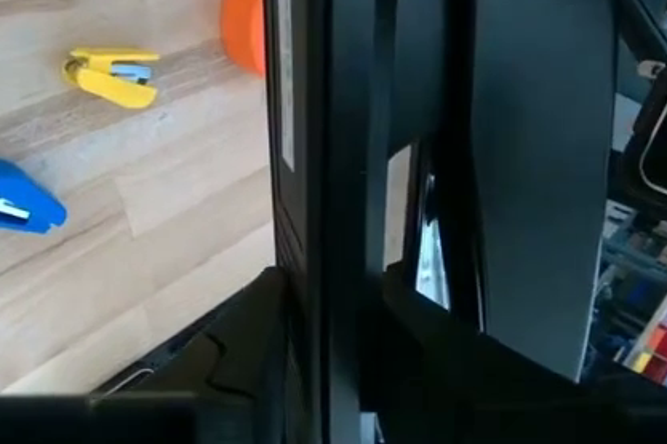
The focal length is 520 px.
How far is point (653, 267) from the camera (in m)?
3.748
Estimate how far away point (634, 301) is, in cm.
352.6
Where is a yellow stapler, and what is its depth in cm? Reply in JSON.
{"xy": [114, 77], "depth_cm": 22.2}
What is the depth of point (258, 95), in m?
0.308
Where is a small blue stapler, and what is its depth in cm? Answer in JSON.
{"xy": [15, 200], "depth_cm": 21.5}
